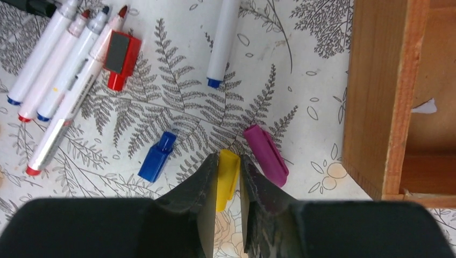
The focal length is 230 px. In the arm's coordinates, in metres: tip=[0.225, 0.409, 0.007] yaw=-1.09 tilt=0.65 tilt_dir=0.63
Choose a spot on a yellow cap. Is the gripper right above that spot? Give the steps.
Yellow cap: at (228, 159)
Spot straight below the gripper: (228, 158)
Error right in the picture ≈ 0.000 m
Error up in the picture ≈ 0.001 m
Picture right, in the arm's axes = (cos(yaw), sin(yaw)) = (cos(-1.09), sin(-1.09)) = (0.462, -0.887)
Picture up, in the arm's axes = (-sin(yaw), cos(yaw)) = (0.887, 0.462)
Move = error right × picture right + error up × picture up = 0.000 × (0.462, -0.887) + 0.001 × (0.887, 0.462) = (0.001, 0.000) m
Target = tip + move = (0.225, 0.409) + (0.001, 0.000) = (0.226, 0.409) m
Distance to move = √(0.001² + 0.000²) = 0.001 m
Lined up (within 0.02 m)? 0.001 < 0.02, so yes
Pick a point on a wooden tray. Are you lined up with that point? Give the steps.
Wooden tray: at (399, 154)
Spot straight below the gripper: (228, 158)
Error right in the picture ≈ 0.075 m
Error up in the picture ≈ 0.021 m
Picture right, in the arm's axes = (cos(yaw), sin(yaw)) = (cos(-1.09), sin(-1.09)) = (0.462, -0.887)
Picture up, in the arm's axes = (-sin(yaw), cos(yaw)) = (0.887, 0.462)
Move = error right × picture right + error up × picture up = 0.075 × (0.462, -0.887) + 0.021 × (0.887, 0.462) = (0.053, -0.057) m
Target = tip + move = (0.225, 0.409) + (0.053, -0.057) = (0.278, 0.352) m
Distance to move = √(0.053² + (-0.057)²) = 0.078 m
Lined up (within 0.02 m)? 0.078 ≥ 0.02, so no
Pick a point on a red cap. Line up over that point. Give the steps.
Red cap: at (30, 171)
Spot straight below the gripper: (228, 158)
Error right in the picture ≈ -0.139 m
Error up in the picture ≈ -0.014 m
Picture right, in the arm's axes = (cos(yaw), sin(yaw)) = (cos(-1.09), sin(-1.09)) = (0.462, -0.887)
Picture up, in the arm's axes = (-sin(yaw), cos(yaw)) = (0.887, 0.462)
Move = error right × picture right + error up × picture up = -0.139 × (0.462, -0.887) + (-0.014) × (0.887, 0.462) = (-0.077, 0.117) m
Target = tip + move = (0.225, 0.409) + (-0.077, 0.117) = (0.148, 0.526) m
Distance to move = √((-0.077)² + 0.117²) = 0.140 m
Lined up before moving (within 0.02 m)? 0.140 ≥ 0.02, so no
